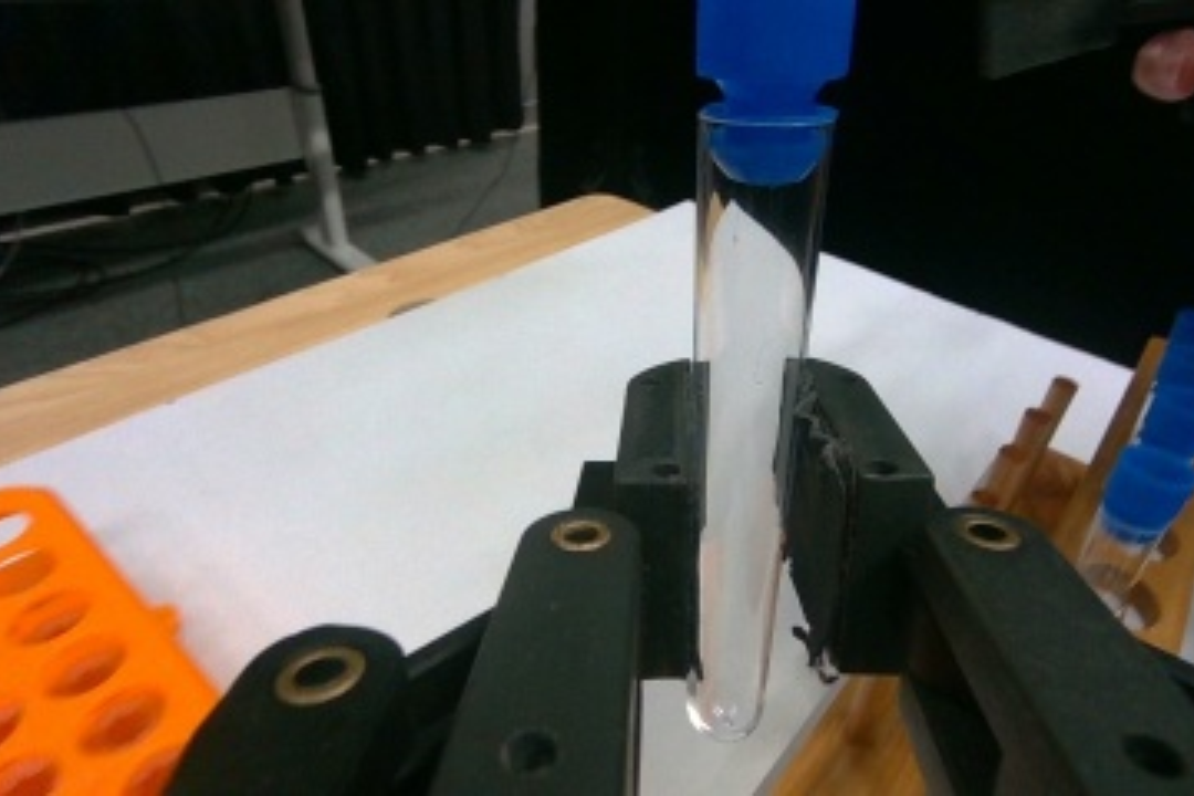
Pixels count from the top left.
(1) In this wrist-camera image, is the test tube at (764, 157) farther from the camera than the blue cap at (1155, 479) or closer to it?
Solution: closer
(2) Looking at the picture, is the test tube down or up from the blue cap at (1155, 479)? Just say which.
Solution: up
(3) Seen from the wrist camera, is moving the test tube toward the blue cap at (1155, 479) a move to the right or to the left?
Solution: right
